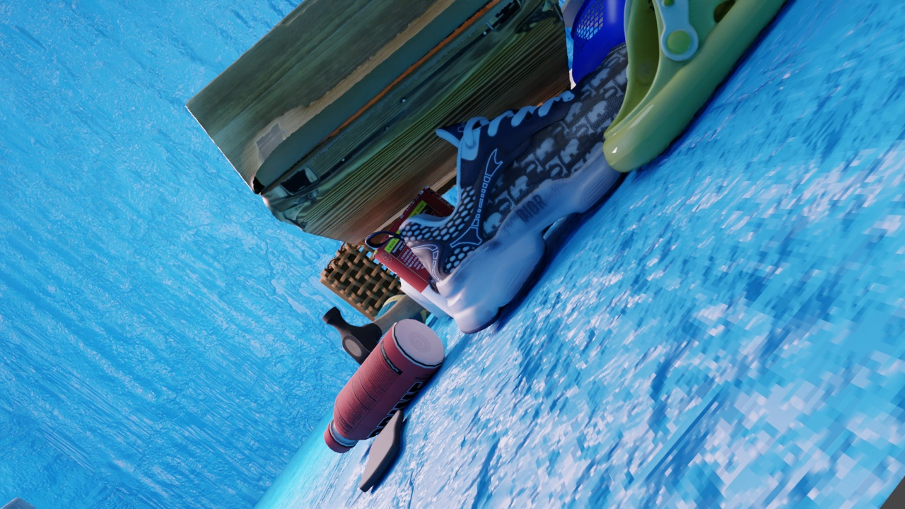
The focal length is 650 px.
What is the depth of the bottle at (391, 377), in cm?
67.4
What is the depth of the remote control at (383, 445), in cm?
55.4
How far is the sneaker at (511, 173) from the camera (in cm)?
51.0
